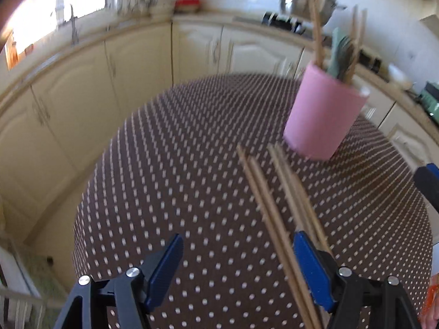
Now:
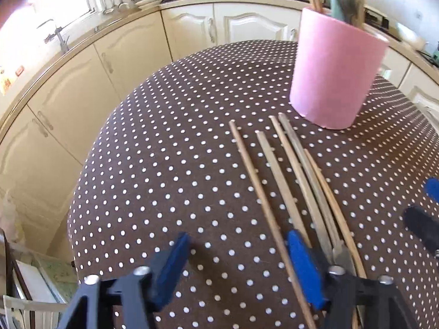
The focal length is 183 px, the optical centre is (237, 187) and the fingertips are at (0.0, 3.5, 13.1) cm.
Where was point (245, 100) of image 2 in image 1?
[248, 128]
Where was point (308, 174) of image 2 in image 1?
[295, 193]
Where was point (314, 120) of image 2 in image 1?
[302, 152]
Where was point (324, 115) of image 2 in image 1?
[310, 148]
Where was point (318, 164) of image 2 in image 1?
[303, 186]
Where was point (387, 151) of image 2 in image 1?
[359, 179]
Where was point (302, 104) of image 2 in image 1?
[294, 139]
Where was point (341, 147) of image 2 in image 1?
[322, 174]
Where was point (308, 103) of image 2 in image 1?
[298, 139]
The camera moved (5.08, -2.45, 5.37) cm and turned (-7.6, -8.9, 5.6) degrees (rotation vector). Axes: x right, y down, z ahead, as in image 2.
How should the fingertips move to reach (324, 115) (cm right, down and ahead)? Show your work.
Same point in image 1: (310, 148)
Lens distortion: too large to triangulate
Depth by eye ≈ 14.5 cm
Right of the camera ≈ 7.9 cm
Down from the camera ≈ -6.6 cm
From the fingertips = (right, down, depth) - fingertips = (7.9, -6.6, 14.5) - (0.0, 3.5, 13.1) = (7.9, -10.1, 1.4) cm
Is that point where the fingertips would close? no
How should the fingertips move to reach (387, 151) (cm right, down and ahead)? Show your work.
Same point in image 1: (359, 179)
Lens distortion: too large to triangulate
Depth by eye ≈ 14.5 cm
Right of the camera ≈ 16.0 cm
Down from the camera ≈ -3.9 cm
From the fingertips = (right, down, depth) - fingertips = (16.0, -3.9, 14.5) - (0.0, 3.5, 13.1) = (16.0, -7.4, 1.4) cm
Is that point where the fingertips would close? no
